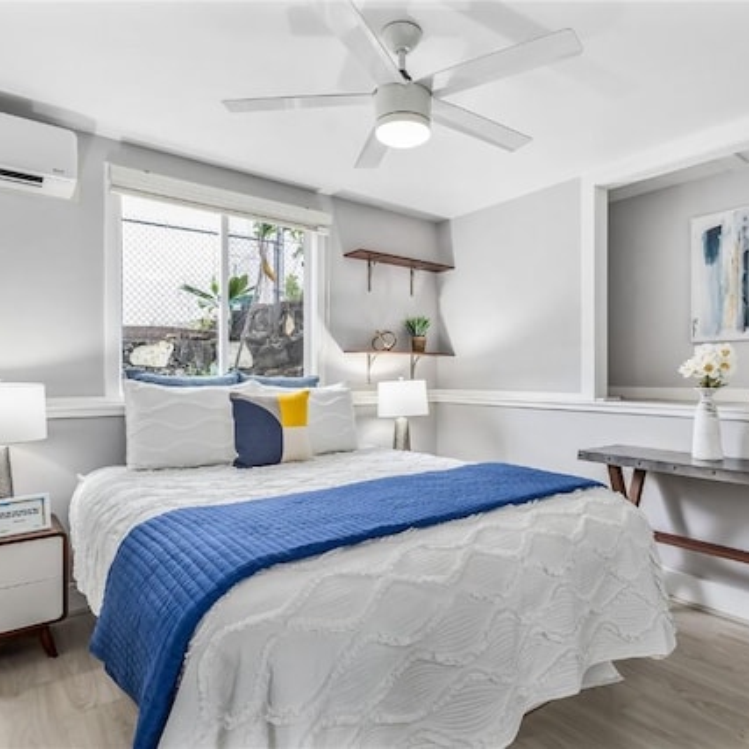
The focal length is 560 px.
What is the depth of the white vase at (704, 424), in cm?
261.7
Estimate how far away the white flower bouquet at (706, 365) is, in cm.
263.3
